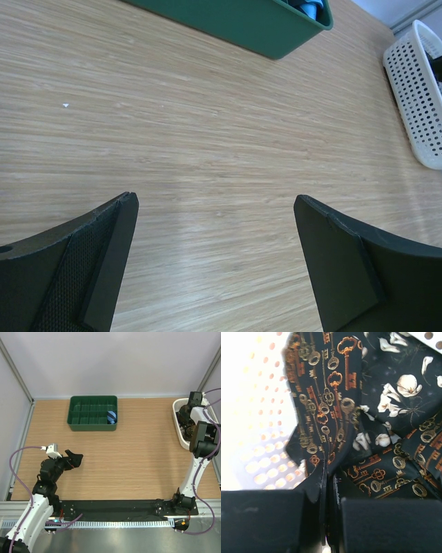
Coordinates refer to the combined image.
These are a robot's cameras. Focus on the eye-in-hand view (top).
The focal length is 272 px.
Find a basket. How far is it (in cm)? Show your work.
Position in the image: (414, 90)
Endpoints: (412, 25), (412, 149)
Size in pixels = 149 - 25 = 124 px
Physical size ≈ 27.1 cm
Depth = focal length * physical size / size in pixels = 272 * 27.1 / 124 = 59.4 cm
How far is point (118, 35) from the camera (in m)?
0.257
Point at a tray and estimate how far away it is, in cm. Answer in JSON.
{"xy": [255, 27], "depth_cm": 32.1}
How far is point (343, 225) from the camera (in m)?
0.097
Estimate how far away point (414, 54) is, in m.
0.578
